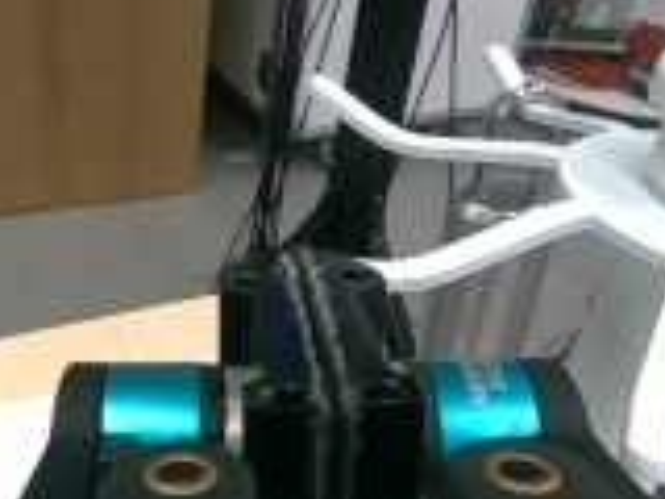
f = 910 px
The surface at (396, 10) appears at a camera distance of 1.43 m.
The surface at (322, 484) appears at a camera distance of 0.08 m.
The surface at (197, 330) appears at a camera distance of 0.77 m.
